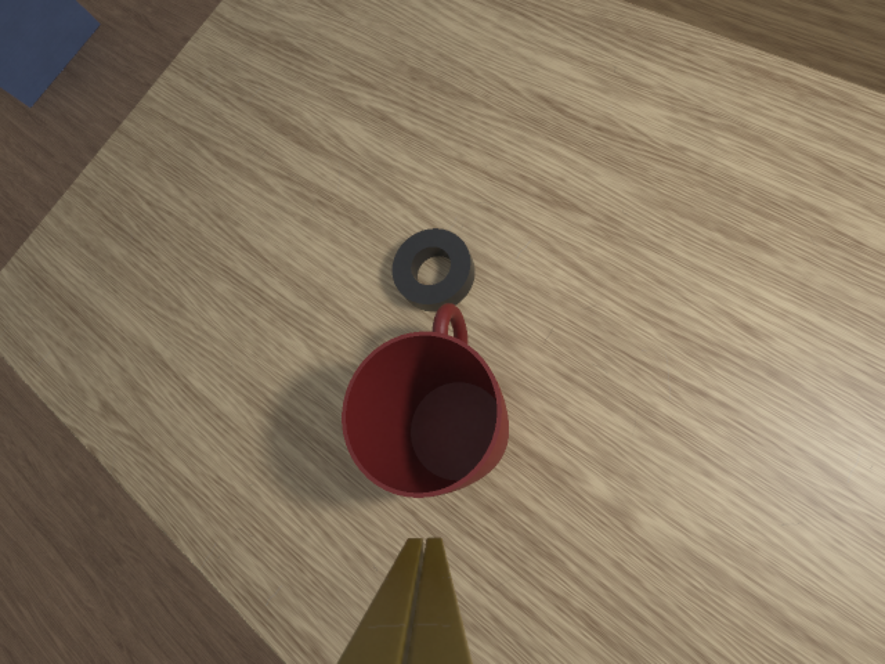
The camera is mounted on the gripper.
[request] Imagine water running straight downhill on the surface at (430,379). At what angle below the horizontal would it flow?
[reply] ~83 degrees
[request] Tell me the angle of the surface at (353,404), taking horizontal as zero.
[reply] ~86 degrees
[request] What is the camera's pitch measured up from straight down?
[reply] ~21 degrees
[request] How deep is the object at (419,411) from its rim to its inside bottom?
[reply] ~10 cm
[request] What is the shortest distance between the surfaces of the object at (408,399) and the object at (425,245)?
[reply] ~3 cm
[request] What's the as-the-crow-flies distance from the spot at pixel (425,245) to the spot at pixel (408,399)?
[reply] ~12 cm
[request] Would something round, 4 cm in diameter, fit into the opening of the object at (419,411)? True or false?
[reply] true
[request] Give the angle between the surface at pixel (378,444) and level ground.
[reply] ~85 degrees
